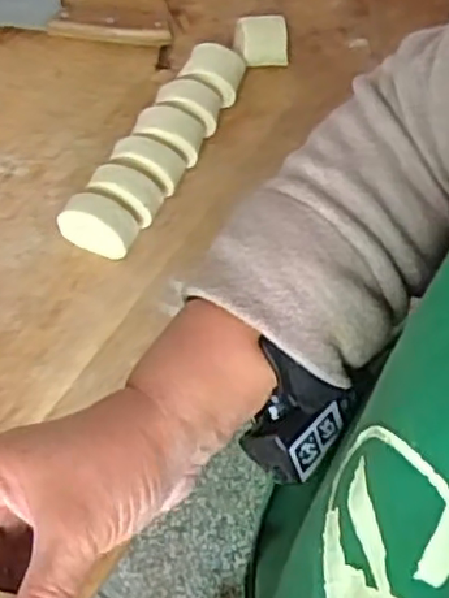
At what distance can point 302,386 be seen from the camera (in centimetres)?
36.5

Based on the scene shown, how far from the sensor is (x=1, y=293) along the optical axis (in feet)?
2.12

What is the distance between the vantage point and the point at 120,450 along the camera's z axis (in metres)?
0.32

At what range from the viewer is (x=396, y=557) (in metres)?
0.27

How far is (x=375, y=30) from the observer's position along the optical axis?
0.83 metres

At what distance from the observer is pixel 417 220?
380 mm

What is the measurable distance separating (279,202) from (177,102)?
1.249 feet

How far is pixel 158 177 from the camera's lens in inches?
27.12

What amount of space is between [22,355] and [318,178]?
0.33 metres

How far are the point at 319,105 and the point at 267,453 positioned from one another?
468 mm

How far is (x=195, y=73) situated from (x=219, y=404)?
46.6 centimetres

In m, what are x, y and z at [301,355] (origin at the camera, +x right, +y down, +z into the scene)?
(0.031, 0.024, 0.355)

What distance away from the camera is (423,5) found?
854 millimetres

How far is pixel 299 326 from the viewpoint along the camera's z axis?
0.35 meters

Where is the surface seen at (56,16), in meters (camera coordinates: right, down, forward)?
(-0.169, -0.286, 0.792)

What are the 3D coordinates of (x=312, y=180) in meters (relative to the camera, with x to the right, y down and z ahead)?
(0.039, -0.054, 0.375)
